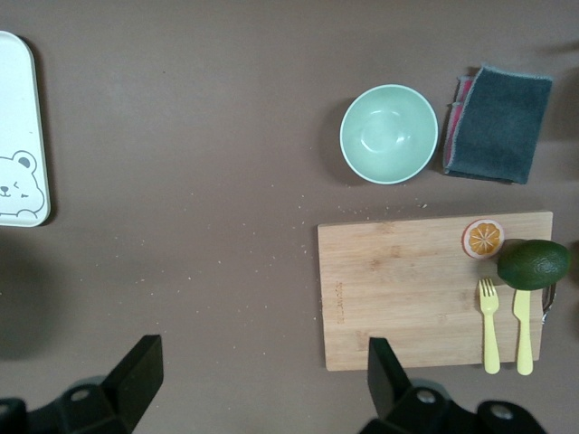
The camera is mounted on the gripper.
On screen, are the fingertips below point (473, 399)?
No.

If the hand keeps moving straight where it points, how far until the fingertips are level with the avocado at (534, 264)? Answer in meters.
0.275 m along the approach axis.

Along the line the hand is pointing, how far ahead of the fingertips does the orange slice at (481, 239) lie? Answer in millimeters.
It's 325 mm.

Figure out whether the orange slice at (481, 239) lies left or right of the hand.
Going by the photo, right.

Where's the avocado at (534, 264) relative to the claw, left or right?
The answer is right.

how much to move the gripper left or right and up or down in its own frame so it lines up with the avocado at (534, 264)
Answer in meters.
It's 0.323 m right and 0.031 m down.

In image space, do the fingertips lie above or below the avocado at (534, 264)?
In the photo, the fingertips are below the avocado at (534, 264).

